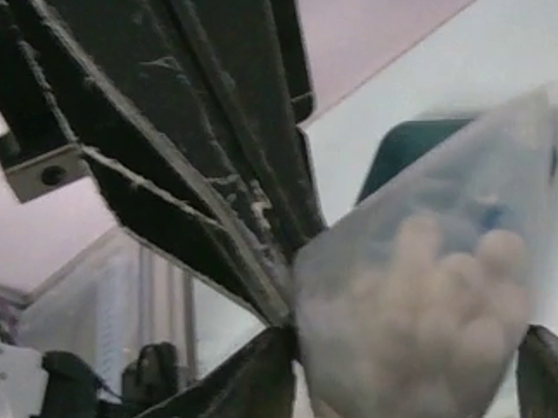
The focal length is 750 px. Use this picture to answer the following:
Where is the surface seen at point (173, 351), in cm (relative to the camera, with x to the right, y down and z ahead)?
(-9.5, 13.3, 71.1)

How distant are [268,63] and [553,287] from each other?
37.5cm

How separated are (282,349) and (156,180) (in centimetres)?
5.2

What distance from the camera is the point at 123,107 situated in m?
0.142

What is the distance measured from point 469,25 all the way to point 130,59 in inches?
21.89

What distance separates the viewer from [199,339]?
2.347 feet

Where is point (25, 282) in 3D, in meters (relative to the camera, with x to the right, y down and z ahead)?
(-0.307, 0.093, 0.979)

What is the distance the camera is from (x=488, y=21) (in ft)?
2.055

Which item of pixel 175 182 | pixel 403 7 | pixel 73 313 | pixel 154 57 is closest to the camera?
pixel 154 57

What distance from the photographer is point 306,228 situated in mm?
140

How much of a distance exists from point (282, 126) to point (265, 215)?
0.055 feet

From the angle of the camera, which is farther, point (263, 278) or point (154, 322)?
point (154, 322)

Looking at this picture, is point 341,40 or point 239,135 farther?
point 341,40

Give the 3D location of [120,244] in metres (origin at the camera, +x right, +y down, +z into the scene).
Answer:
(-0.176, 0.042, 0.887)

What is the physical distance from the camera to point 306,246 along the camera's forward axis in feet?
0.445

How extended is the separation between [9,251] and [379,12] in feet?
1.703

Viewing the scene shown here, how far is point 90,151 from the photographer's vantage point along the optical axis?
0.172 metres

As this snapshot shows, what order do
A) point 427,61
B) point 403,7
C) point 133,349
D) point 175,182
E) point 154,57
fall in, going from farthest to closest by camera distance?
point 133,349 > point 403,7 > point 427,61 > point 175,182 > point 154,57

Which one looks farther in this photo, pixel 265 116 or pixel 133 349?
pixel 133 349

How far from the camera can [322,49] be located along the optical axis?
2.446 feet

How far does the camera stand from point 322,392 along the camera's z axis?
0.122 m

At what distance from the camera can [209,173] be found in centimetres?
13.9

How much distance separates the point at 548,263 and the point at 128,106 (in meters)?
0.395
